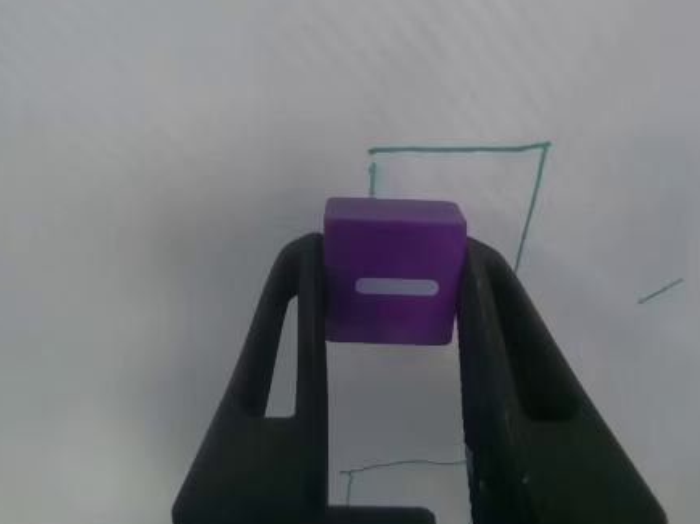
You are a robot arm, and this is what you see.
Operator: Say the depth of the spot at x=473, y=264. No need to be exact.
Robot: The spot at x=473, y=264 sits about 11 centimeters away.
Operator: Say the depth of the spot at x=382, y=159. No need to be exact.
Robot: The spot at x=382, y=159 sits about 14 centimeters away.
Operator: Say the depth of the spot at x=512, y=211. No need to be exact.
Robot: The spot at x=512, y=211 sits about 14 centimeters away.
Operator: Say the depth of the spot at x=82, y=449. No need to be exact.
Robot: The spot at x=82, y=449 sits about 18 centimeters away.
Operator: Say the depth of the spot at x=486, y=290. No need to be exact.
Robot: The spot at x=486, y=290 sits about 10 centimeters away.
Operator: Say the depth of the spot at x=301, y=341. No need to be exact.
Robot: The spot at x=301, y=341 sits about 9 centimeters away.
